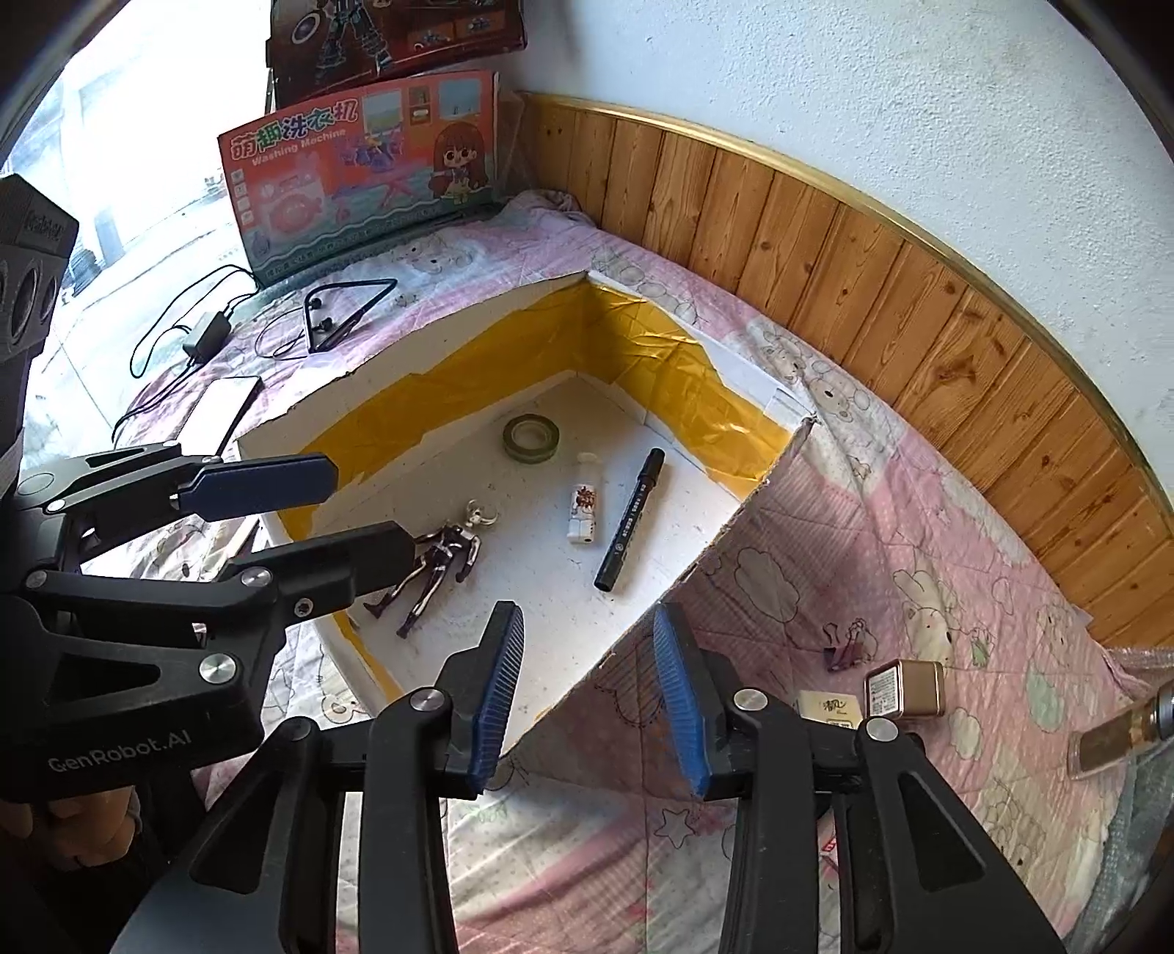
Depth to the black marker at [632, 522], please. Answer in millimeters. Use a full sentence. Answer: The distance from the camera to the black marker at [632, 522] is 331 millimeters.
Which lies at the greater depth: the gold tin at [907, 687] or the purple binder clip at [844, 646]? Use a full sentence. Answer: Of the gold tin at [907, 687] and the purple binder clip at [844, 646], the camera is farther from the purple binder clip.
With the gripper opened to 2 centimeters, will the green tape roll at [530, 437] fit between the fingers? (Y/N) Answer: N
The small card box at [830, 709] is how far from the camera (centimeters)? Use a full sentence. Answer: The camera is separated from the small card box at [830, 709] by 24.7 centimeters.
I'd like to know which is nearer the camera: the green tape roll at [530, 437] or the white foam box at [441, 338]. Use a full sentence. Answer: Between the green tape roll at [530, 437] and the white foam box at [441, 338], the one closer to the camera is the white foam box.
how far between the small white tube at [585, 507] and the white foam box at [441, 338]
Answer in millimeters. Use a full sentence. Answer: The vector from the small white tube at [585, 507] to the white foam box at [441, 338] has a length of 163 millimeters.
